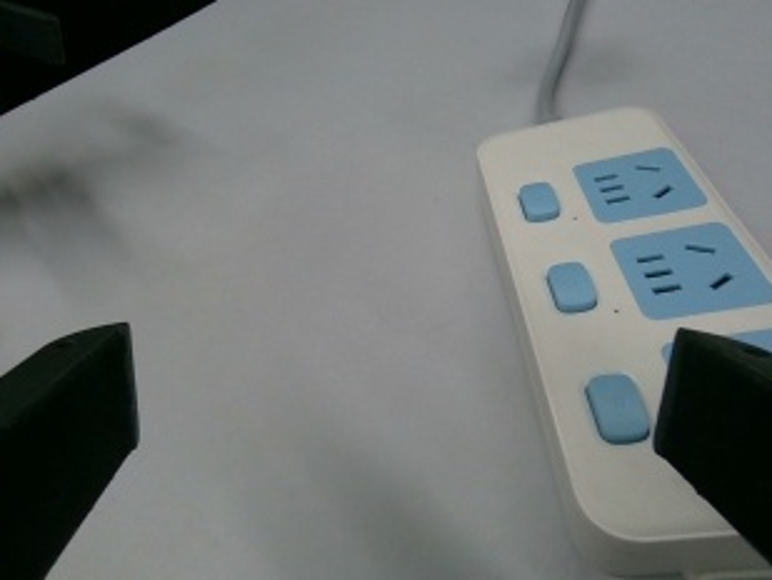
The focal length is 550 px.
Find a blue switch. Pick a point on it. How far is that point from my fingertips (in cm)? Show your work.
Where the fingertips would meet: pixel (381, 331), depth ≈ 11.2 cm
Blue switch: pixel (618, 406), depth ≈ 13.6 cm
Forward = object depth - fingertip depth = 13.6 - 11.2 = 2.4 cm
Right of the fingertips ≈ 6.2 cm
Down from the fingertips ≈ 2.0 cm
Distance = sqrt(forward^2 + right^2 + down^2) = sqrt(2.4^2 + 6.2^2 + 2.0^2) = 6.9 cm
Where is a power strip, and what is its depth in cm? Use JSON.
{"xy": [633, 258], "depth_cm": 16.6}
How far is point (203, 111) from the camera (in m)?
0.392
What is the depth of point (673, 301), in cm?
15.2
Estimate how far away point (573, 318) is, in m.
0.158
